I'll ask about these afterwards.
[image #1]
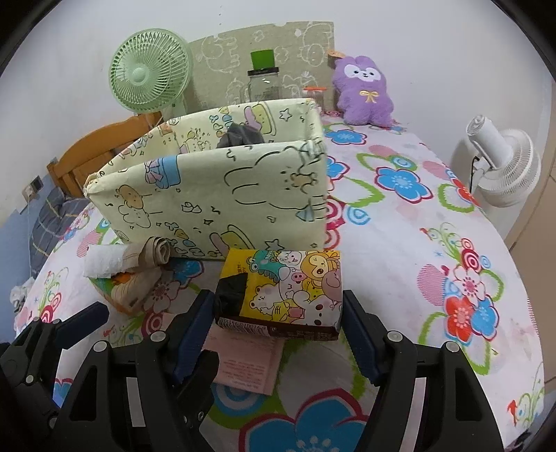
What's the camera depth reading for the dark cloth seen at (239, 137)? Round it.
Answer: 20 cm
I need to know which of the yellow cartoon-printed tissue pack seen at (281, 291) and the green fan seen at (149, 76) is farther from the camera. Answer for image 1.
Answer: the green fan
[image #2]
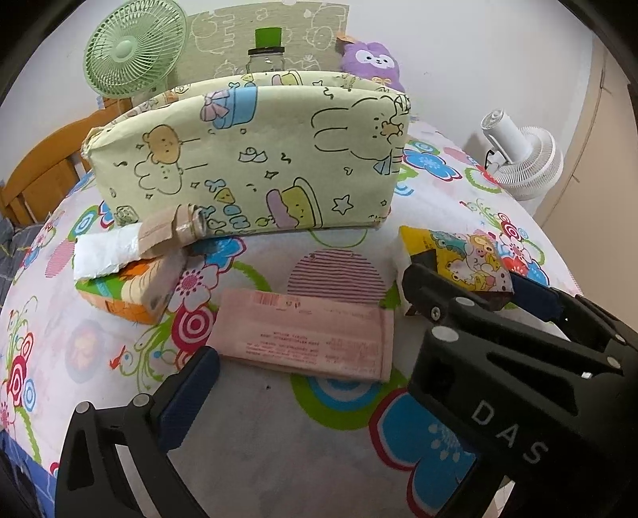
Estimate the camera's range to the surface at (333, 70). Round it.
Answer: 45 cm
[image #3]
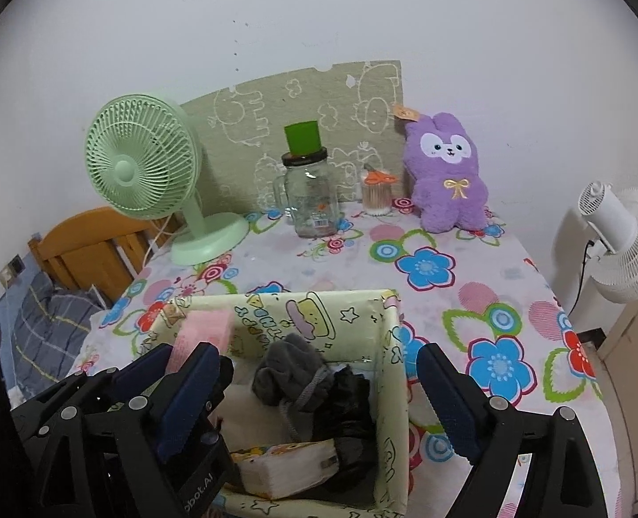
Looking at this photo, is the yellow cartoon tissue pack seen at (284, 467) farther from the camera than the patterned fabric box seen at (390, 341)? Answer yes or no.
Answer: no
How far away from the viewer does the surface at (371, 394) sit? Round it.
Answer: 20 cm
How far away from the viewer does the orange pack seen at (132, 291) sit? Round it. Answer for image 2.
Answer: 10 cm
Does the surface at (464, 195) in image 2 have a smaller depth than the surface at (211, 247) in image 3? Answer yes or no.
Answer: yes
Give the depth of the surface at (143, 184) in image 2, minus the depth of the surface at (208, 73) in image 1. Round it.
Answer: -36 cm
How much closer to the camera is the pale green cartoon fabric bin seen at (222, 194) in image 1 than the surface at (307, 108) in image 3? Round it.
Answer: 34 cm
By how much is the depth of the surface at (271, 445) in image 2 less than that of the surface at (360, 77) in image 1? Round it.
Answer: 28 cm
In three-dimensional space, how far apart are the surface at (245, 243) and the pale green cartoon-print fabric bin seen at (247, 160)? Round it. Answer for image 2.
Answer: 6 cm
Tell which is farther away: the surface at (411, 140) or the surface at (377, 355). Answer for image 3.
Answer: the surface at (411, 140)
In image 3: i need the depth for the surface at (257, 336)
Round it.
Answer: 22 cm
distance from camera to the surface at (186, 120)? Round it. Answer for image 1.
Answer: 23 cm
